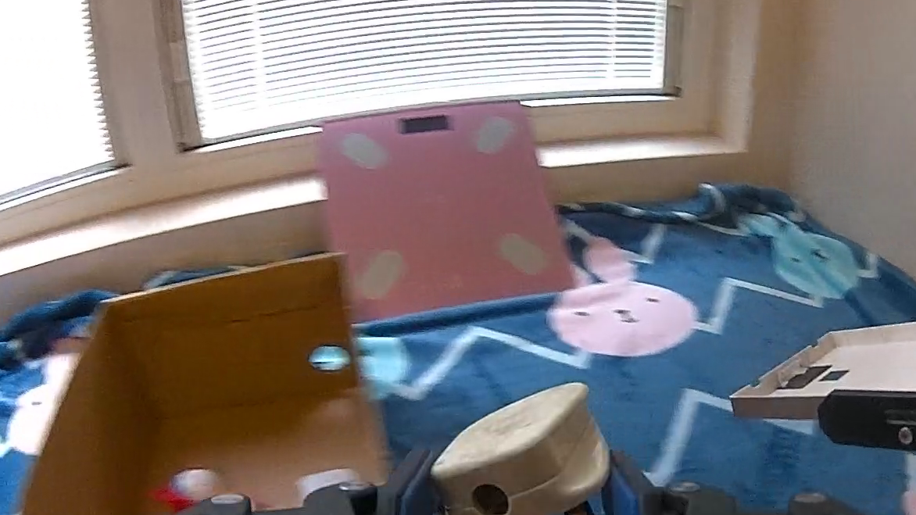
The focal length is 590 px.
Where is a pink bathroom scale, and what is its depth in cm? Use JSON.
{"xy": [440, 213], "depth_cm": 63.5}
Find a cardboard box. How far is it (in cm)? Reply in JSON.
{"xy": [187, 376], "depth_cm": 44.0}
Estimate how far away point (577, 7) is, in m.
0.707
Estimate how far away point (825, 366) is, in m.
0.233
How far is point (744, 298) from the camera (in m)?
0.623
